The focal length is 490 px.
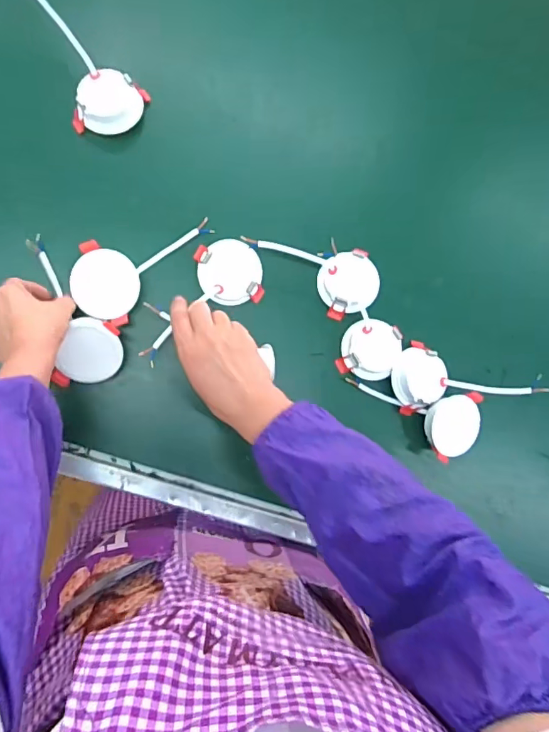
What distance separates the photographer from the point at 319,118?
88.1cm

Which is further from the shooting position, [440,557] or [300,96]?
[300,96]

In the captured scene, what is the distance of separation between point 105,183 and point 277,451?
403 millimetres

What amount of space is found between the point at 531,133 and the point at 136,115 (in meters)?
0.83

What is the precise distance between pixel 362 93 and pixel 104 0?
44.0 centimetres

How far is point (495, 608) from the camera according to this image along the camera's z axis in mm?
304

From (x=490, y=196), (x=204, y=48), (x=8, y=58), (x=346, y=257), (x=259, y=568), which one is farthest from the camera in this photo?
(x=490, y=196)

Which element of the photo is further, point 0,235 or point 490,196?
point 490,196

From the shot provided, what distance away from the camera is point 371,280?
1.921 feet

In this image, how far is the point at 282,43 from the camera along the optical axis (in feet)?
2.69

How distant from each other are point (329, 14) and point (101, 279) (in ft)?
1.98

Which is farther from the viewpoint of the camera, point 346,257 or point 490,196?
point 490,196

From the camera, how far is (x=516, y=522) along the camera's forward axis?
637 mm

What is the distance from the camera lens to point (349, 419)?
61.7 centimetres

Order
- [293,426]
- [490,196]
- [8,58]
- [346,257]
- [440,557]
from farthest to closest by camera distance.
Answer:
[490,196], [8,58], [346,257], [293,426], [440,557]

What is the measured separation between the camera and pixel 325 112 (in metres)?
0.88

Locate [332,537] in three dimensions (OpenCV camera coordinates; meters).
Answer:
(0.046, 0.136, 0.391)

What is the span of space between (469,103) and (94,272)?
0.88 metres

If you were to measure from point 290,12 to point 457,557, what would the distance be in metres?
0.84

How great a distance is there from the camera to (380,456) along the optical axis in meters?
0.41

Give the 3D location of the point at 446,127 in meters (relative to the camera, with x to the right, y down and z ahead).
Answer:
(0.354, -0.491, 1.019)

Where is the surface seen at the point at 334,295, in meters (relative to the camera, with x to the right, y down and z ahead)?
(0.071, -0.083, 0.584)

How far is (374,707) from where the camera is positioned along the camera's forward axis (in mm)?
266
